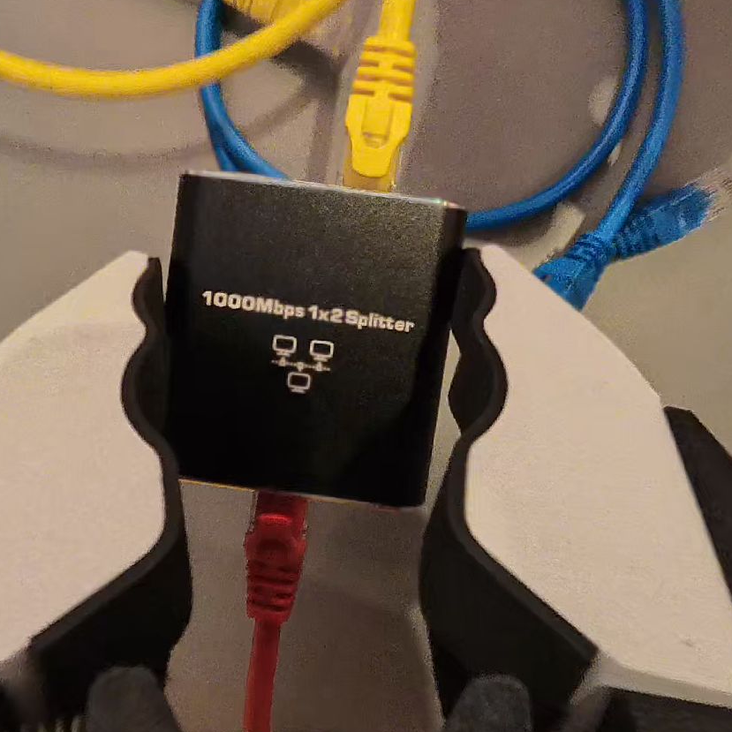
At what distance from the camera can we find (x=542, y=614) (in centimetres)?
6.9

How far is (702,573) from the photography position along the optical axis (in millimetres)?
75

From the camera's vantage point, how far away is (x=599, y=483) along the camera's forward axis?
0.083 metres

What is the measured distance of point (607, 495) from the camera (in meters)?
0.082

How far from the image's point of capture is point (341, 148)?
0.216 meters

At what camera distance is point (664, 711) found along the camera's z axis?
64 mm

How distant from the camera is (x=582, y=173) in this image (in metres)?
0.212
